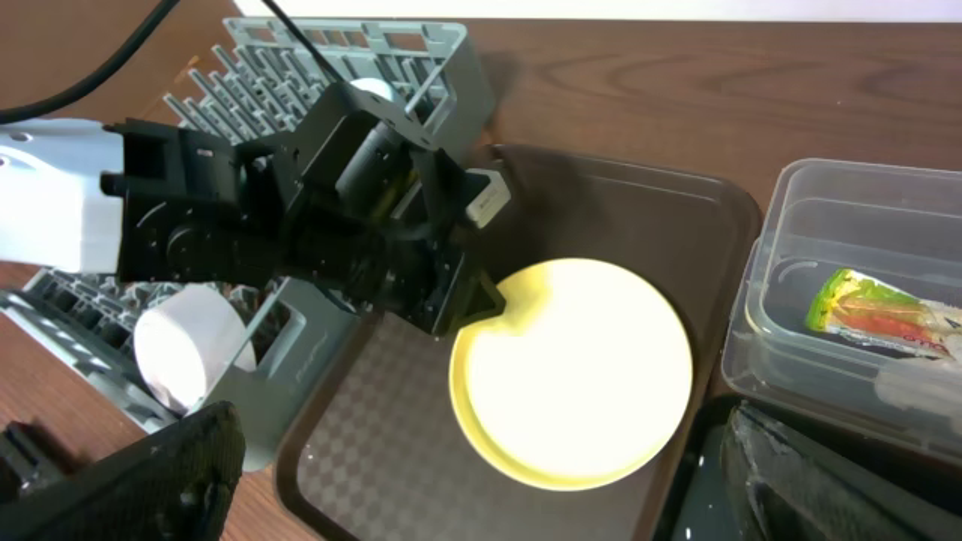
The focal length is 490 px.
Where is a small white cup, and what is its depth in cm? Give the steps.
Pixel: (188, 331)
Edge pixels: (143, 376), (238, 315)
Span in the image = √((238 - 143)² + (376 - 315)²) = 113 px
True span ≈ 9.7 cm
Depth = focal length · true span / span in the image = 490 · 9.7 / 113 = 42.1 cm
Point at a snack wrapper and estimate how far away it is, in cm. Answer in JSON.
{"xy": [863, 310], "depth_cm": 32.5}
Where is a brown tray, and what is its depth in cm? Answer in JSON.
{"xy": [385, 480], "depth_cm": 39.0}
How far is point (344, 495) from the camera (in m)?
0.393
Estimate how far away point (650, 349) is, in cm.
37.7
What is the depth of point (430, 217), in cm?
32.8
